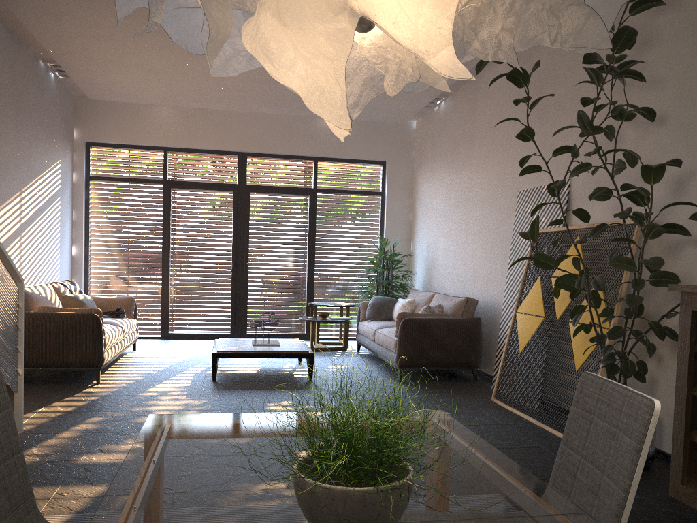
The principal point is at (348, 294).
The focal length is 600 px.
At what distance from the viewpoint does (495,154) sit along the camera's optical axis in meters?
6.66

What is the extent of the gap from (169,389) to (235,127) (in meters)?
4.89

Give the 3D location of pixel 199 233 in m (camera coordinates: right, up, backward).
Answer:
(-2.30, 0.95, -9.31)

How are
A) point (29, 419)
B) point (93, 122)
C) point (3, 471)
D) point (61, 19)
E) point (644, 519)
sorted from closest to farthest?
1. point (3, 471)
2. point (644, 519)
3. point (29, 419)
4. point (61, 19)
5. point (93, 122)

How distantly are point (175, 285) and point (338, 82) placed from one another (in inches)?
343

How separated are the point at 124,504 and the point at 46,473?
2.54 meters

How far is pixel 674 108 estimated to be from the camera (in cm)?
396

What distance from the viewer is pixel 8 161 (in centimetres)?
626

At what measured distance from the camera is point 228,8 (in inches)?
37.4

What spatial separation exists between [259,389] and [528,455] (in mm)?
2719

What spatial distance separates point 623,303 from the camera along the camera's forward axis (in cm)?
443

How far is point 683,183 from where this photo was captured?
386 cm

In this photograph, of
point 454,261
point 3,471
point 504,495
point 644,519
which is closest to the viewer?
point 504,495

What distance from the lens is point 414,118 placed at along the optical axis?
9.42m

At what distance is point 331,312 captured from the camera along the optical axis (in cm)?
976

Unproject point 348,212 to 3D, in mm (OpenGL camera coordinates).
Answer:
(5, 1331, -9721)

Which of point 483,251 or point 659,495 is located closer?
point 659,495

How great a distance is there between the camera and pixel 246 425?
1859 mm

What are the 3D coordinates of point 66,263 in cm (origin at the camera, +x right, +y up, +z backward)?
(-398, 44, -850)

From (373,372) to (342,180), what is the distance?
3920 millimetres

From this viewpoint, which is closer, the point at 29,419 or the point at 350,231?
the point at 29,419

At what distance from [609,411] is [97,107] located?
8.90 meters

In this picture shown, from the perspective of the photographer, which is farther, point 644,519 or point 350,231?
point 350,231
